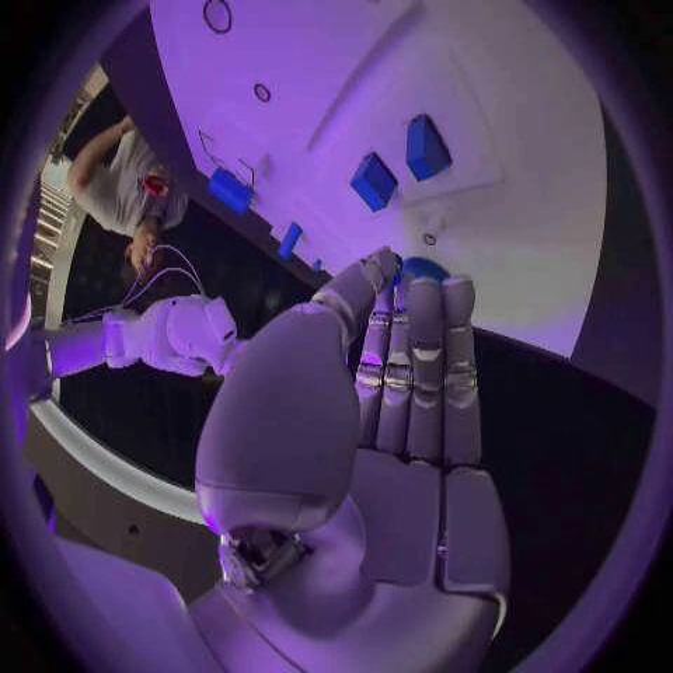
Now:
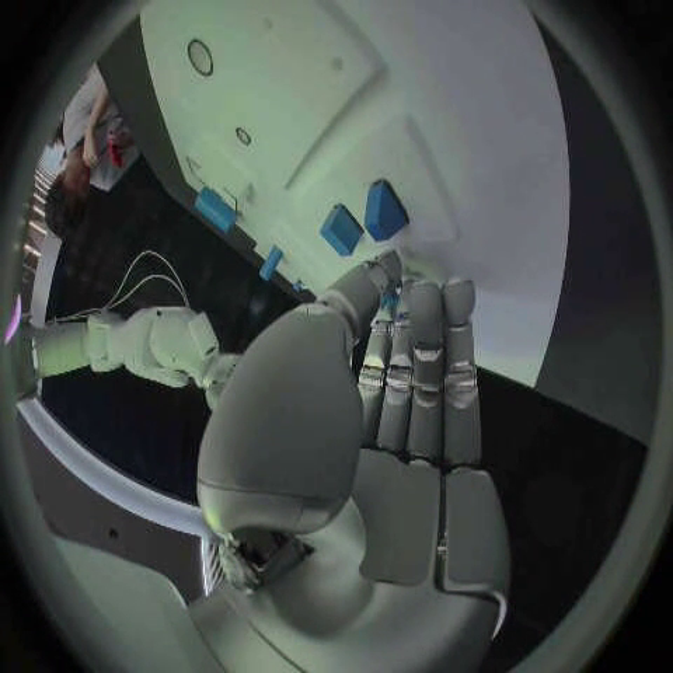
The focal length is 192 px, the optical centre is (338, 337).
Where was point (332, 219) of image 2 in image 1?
[364, 170]
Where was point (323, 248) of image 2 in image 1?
[349, 213]
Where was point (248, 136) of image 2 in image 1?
[268, 91]
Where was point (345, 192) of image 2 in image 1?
[378, 139]
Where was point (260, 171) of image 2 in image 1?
[279, 134]
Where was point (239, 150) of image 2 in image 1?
[256, 113]
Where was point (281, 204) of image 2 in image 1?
[301, 169]
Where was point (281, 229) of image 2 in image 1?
[300, 200]
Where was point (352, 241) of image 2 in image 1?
[387, 192]
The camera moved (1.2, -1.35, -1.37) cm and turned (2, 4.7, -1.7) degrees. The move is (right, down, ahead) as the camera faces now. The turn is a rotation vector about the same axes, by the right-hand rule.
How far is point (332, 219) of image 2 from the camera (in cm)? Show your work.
In image 1: (364, 170)
Lens distortion: too large to triangulate
Estimated depth ≈ 10.0 cm
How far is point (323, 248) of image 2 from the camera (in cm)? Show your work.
In image 1: (349, 213)
Lens distortion: too large to triangulate
Estimated depth ≈ 17.0 cm
